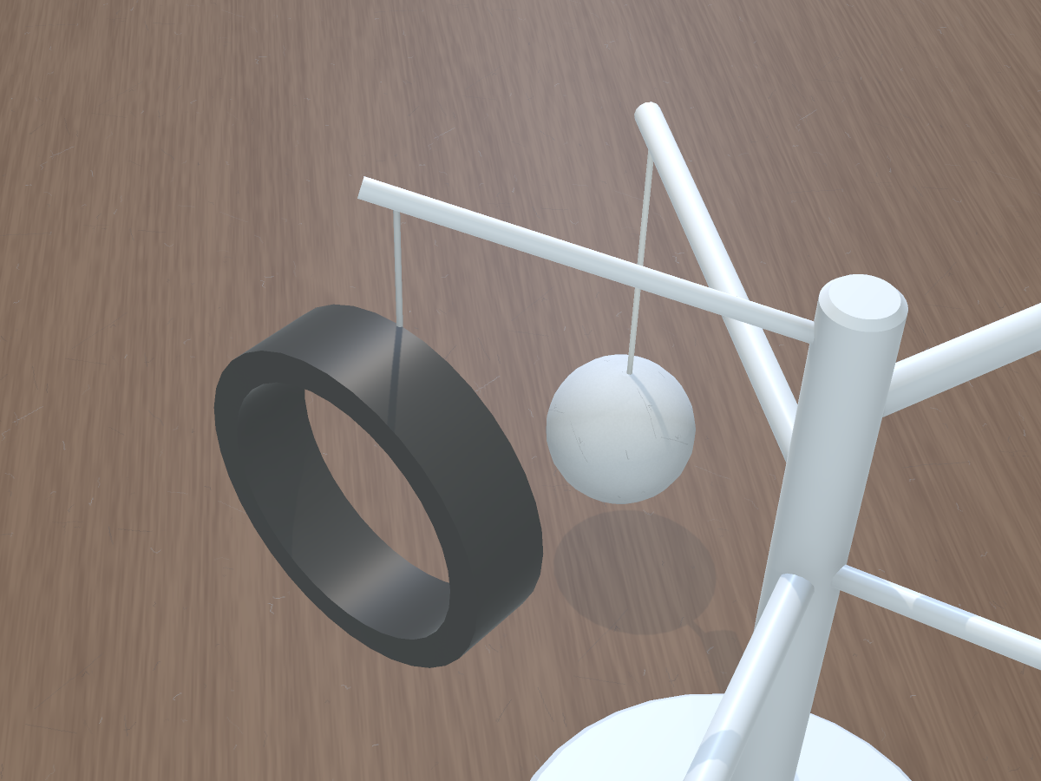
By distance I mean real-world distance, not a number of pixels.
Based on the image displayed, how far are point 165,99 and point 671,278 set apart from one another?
0.59 meters

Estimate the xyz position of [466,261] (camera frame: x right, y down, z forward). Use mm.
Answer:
(-26, -63, 804)

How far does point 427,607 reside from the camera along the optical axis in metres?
0.43

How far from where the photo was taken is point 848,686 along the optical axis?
620 mm

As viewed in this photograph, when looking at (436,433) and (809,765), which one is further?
(809,765)

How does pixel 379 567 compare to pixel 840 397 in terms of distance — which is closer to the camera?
pixel 840 397

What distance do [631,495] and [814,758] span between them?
115 millimetres

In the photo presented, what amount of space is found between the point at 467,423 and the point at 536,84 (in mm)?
569

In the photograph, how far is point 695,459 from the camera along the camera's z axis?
707 mm

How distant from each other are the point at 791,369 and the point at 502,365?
0.13 metres

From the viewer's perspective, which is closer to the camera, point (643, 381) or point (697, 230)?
point (697, 230)

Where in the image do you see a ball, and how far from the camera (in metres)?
(620,429), 0.598 metres

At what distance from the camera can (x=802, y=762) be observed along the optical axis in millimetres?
577

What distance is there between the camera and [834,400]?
0.38m

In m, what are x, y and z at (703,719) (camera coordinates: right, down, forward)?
(0.065, 0.118, 0.590)

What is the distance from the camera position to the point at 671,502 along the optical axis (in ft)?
2.26

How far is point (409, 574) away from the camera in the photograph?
0.45 meters

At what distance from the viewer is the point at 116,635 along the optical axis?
2.060 ft
